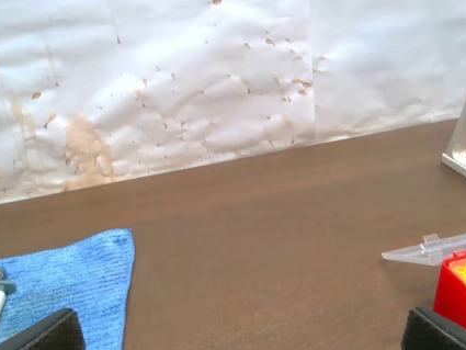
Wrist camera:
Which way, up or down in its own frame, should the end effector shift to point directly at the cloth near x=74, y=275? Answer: Down
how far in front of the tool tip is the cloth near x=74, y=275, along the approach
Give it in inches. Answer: Approx. 9.0 in
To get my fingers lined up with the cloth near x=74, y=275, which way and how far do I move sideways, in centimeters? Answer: Left 19.1 cm
